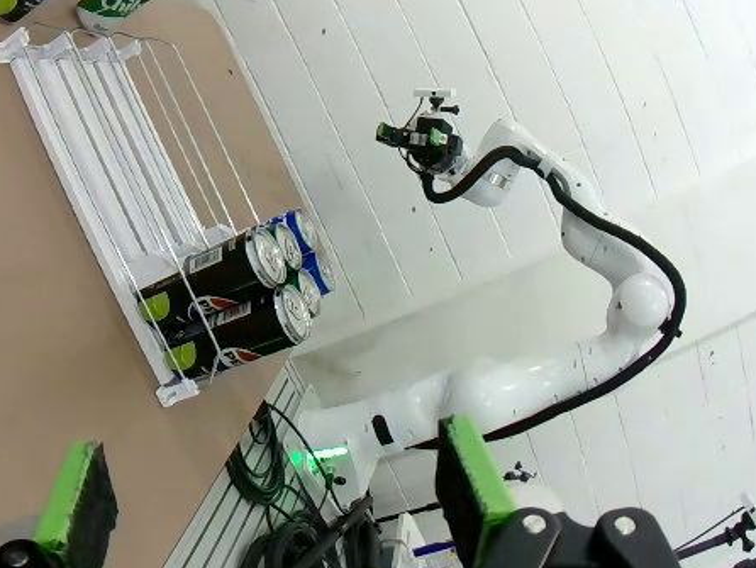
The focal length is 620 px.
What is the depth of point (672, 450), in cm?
226.8
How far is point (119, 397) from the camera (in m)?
0.51
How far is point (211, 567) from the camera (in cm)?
74.5
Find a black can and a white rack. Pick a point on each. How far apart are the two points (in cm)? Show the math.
Black can: at (268, 324), depth ~ 52.9 cm
White rack: at (136, 214), depth ~ 62.6 cm
Offset across the image ~ 17.4 cm
Depth offset = 62.6 - 52.9 = 9.7 cm
Total distance = sqrt(offset across the image**2 + depth offset**2) = sqrt(17.4**2 + 9.7**2) = 19.9 cm
